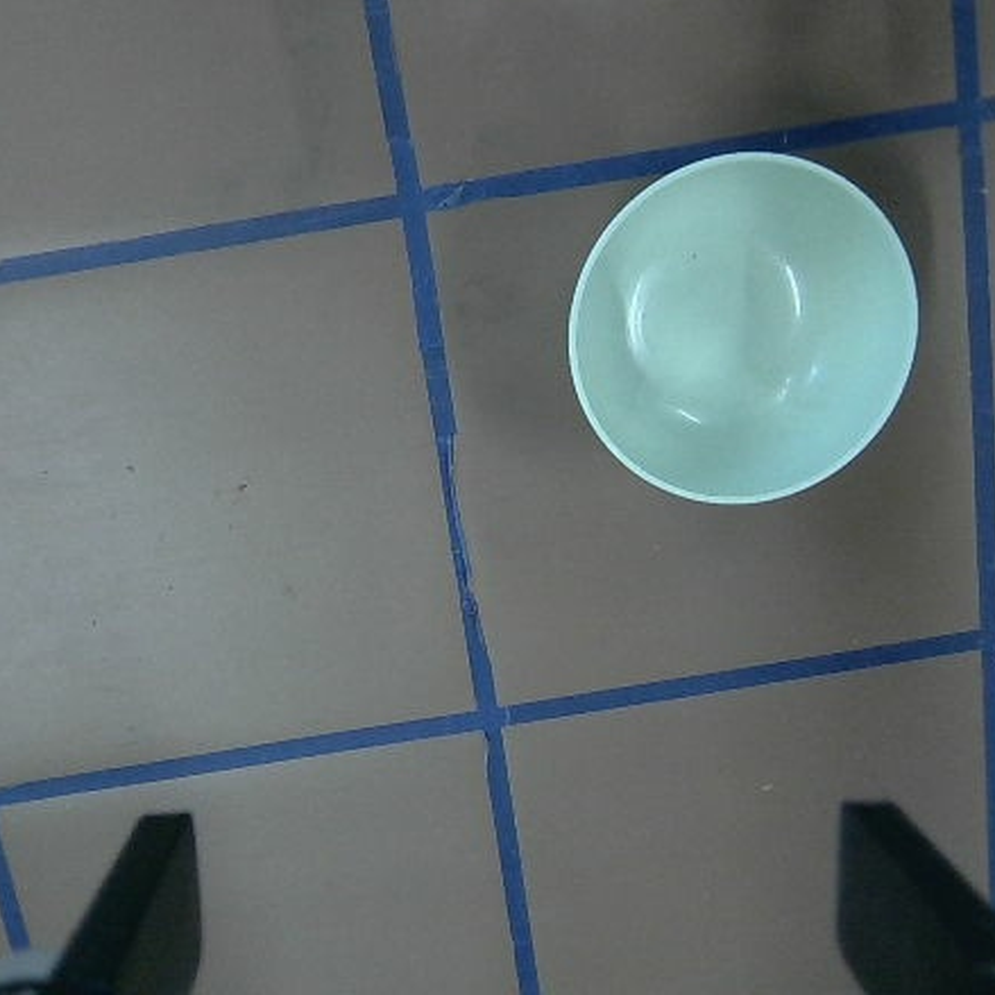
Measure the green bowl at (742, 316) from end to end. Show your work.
True span: about 13.6 cm
Edges: (743, 155), (743, 502)
Span in the image = 502 - 155 = 347 px
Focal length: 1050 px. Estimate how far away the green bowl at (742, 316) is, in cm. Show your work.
Depth = focal length * true span / span in the image = 1050 * 13.6 / 347 = 41.2 cm
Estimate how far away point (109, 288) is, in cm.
45.0
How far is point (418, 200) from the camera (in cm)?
44.6
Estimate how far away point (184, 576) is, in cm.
48.0
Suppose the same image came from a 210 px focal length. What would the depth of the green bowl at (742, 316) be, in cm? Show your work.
Depth = focal length * true span / span in the image = 210 * 13.6 / 347 = 8.2 cm
